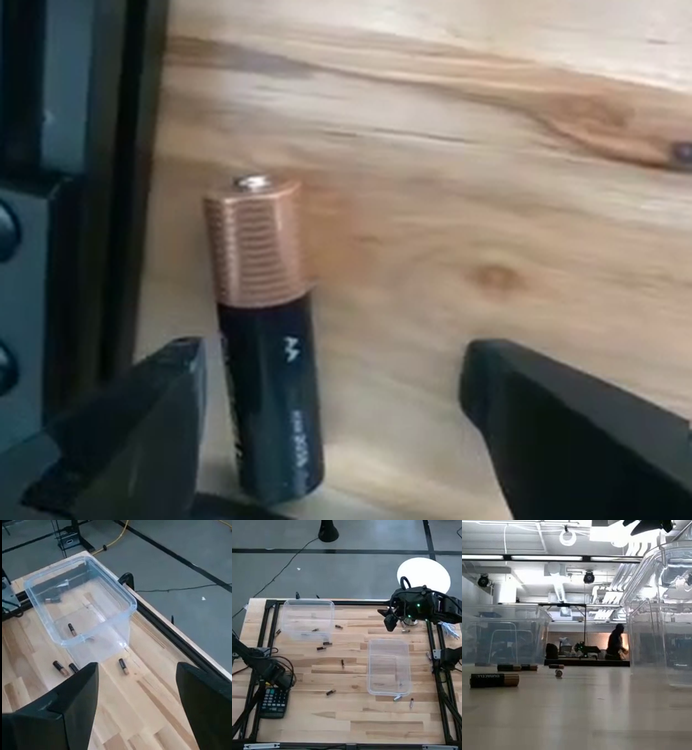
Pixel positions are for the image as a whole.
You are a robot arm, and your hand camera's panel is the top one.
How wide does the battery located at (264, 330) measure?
Something like 13 millimetres.
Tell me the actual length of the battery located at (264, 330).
Best guess, 49 millimetres.
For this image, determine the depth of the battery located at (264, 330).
It's about 100 millimetres away.
